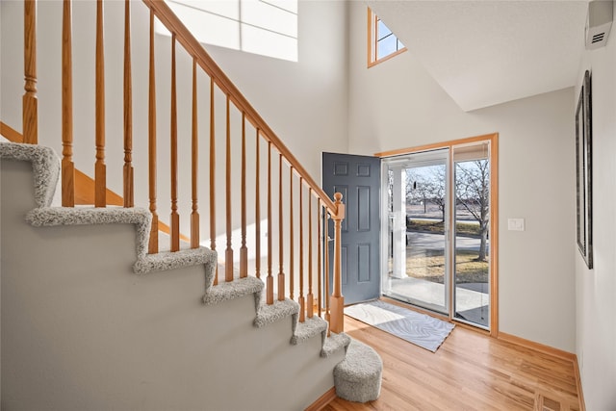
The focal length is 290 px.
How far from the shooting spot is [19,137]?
80.4 inches

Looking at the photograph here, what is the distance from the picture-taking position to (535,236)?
267cm

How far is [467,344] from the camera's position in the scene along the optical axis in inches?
109

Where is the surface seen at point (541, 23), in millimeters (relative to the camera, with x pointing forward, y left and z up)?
(1557, -1272, 991)

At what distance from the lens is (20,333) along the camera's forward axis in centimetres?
82

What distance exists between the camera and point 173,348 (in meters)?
1.18

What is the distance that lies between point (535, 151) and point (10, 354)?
3.62 metres

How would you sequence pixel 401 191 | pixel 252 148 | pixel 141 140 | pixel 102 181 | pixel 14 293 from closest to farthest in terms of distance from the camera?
1. pixel 14 293
2. pixel 102 181
3. pixel 141 140
4. pixel 252 148
5. pixel 401 191

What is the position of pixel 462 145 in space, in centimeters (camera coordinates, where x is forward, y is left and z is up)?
(316, -171, 66)

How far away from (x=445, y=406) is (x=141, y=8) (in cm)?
396

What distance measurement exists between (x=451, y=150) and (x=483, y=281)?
4.88 feet

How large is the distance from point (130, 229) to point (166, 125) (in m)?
1.98

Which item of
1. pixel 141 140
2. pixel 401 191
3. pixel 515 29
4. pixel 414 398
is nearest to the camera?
pixel 515 29

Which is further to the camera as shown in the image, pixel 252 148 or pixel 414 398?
pixel 252 148

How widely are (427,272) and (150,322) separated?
3383mm

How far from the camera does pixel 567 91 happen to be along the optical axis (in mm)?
2488

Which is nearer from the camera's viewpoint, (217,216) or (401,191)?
(217,216)

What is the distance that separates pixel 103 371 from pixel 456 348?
2.80 m

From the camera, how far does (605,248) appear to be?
1.09m

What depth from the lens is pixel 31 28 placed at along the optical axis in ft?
2.73

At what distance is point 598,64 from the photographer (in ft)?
4.17

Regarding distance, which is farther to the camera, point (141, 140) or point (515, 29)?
point (141, 140)

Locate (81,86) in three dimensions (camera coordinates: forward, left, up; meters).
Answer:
(2.26, 1.79, 0.95)
